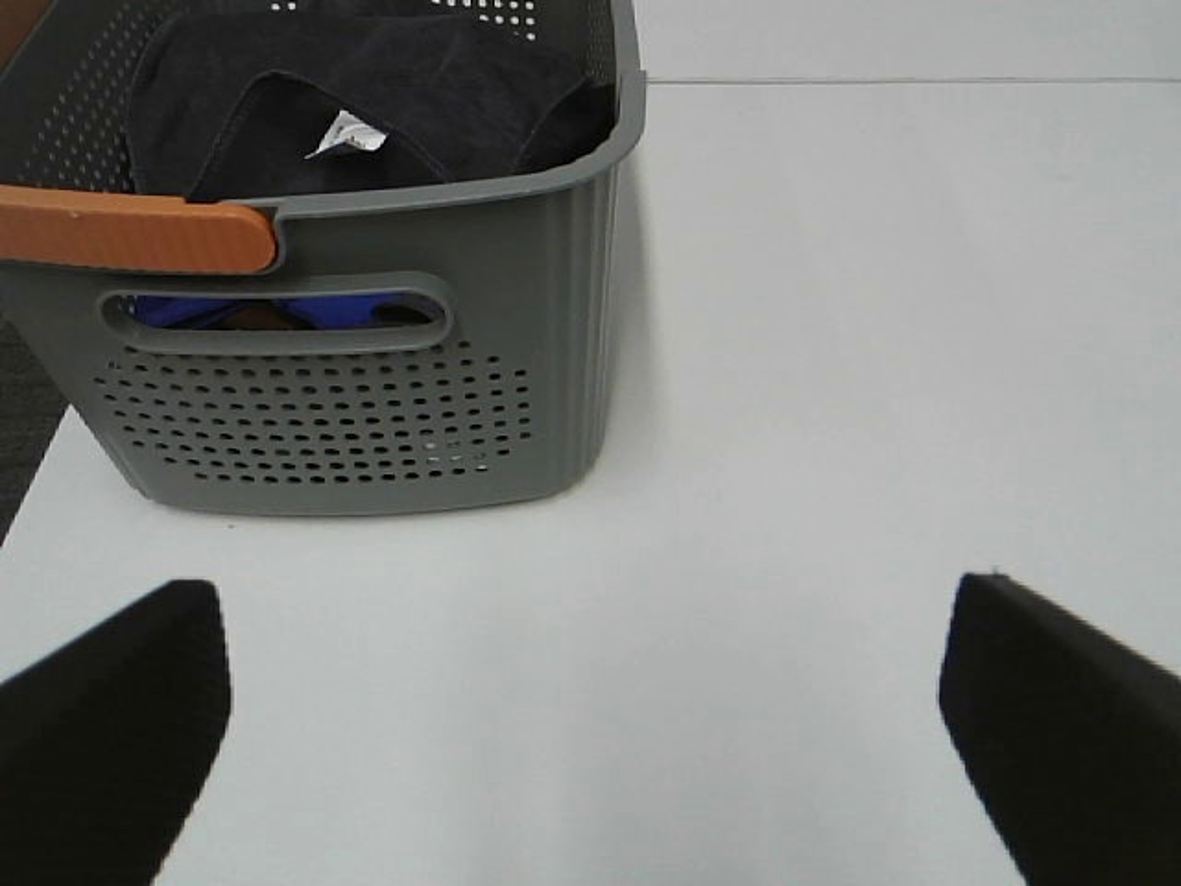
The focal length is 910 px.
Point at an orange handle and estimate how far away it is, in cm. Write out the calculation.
Pixel: (124, 231)
Edge pixels: (134, 268), (139, 196)
Size in pixels = sqrt((139 - 134)^2 + (268 - 196)^2) = 72 px
Physical size ≈ 2.3 cm
Distance from the camera = focal length * physical size / size in pixels = 910 * 2.3 / 72 = 29.1 cm
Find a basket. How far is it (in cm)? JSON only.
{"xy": [469, 407], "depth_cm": 36.1}
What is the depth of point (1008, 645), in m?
0.106
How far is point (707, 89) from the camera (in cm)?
67.3
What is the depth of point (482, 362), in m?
0.341
